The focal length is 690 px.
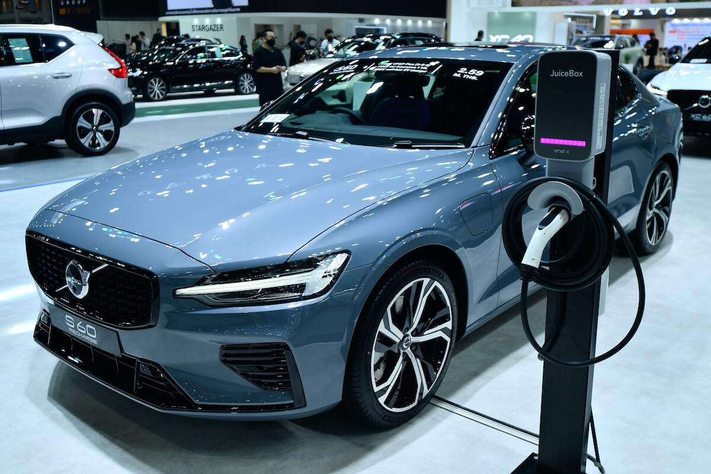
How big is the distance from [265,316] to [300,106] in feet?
6.02

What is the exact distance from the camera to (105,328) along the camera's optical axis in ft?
7.64

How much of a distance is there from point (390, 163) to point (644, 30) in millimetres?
31086

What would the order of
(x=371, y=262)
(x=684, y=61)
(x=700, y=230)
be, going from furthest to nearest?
(x=684, y=61) > (x=700, y=230) > (x=371, y=262)

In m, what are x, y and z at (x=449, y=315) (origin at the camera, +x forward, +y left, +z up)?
(2.69, -0.37, -0.31)

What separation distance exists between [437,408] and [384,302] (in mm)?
664

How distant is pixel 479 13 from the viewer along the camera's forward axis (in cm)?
2294

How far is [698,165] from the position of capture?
7.81 meters

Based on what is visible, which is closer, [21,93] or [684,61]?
[21,93]

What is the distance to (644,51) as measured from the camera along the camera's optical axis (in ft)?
71.4

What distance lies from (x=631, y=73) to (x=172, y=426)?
135 inches

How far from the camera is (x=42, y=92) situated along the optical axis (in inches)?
298

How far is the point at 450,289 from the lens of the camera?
2.67 metres

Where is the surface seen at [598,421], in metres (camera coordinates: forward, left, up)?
(2.67, -0.94, -0.71)

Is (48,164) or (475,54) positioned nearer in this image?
(475,54)

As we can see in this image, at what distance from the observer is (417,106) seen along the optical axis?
131 inches

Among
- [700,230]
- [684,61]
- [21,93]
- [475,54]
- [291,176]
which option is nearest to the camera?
[291,176]

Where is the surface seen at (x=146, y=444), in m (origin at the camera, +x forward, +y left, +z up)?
(2.51, 0.76, -0.76)

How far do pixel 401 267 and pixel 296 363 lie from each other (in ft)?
1.72

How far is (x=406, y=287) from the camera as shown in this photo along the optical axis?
244cm

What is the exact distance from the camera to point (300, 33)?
2012 cm

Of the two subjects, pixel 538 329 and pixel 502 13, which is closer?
pixel 538 329

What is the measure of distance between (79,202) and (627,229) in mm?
3074
